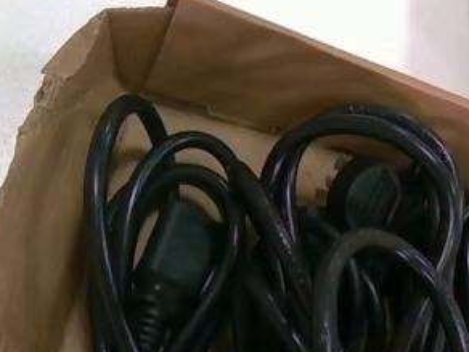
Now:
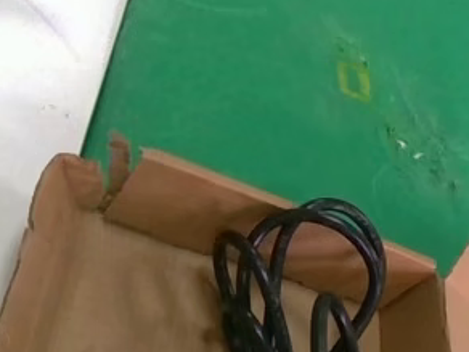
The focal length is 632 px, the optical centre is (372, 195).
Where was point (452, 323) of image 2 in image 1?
out of view
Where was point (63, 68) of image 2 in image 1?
out of view
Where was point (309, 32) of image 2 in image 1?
out of view
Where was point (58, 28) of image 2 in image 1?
out of view
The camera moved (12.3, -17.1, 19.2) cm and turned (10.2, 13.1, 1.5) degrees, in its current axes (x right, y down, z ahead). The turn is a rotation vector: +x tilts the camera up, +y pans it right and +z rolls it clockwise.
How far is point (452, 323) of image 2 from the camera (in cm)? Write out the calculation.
Match in image 1: out of view, so can't triangulate
Depth by eye ≈ 34.6 cm
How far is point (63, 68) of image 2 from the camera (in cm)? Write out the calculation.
Match in image 1: out of view, so can't triangulate
Depth by eye ≈ 34.3 cm
